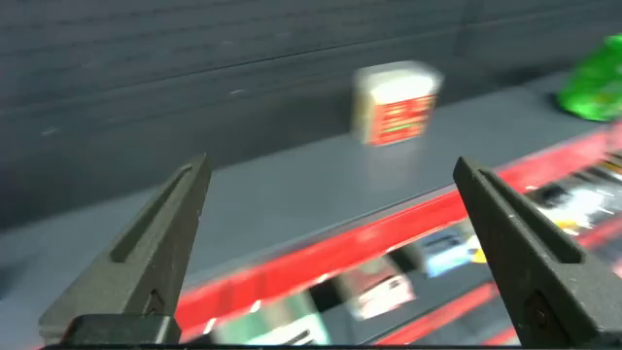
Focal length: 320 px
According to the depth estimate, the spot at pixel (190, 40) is 47.7 cm from the camera.
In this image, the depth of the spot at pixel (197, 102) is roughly 52.4 cm.
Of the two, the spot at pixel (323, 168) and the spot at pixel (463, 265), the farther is the spot at pixel (463, 265).
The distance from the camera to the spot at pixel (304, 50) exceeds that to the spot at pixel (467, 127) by 9.0 cm.
